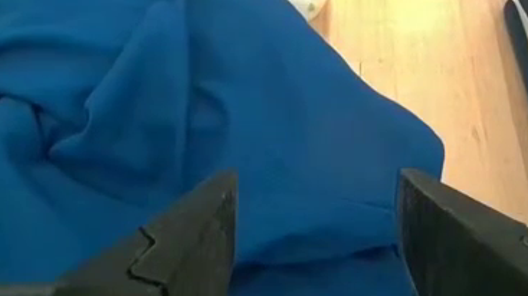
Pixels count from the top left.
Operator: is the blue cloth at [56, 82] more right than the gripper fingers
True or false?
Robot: False.
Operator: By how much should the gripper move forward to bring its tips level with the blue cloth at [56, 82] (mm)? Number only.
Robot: 83
